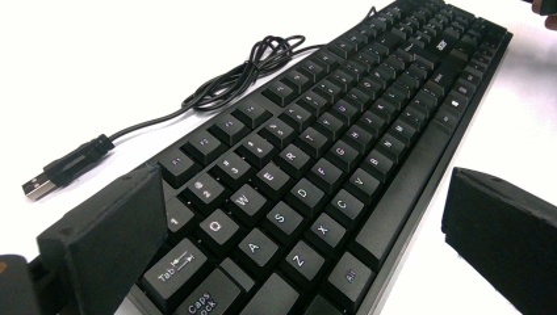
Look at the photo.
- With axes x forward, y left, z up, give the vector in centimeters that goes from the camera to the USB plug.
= [14.6, 11.0, -0.7]
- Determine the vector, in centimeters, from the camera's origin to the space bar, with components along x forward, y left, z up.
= [13.4, -4.5, -4.2]
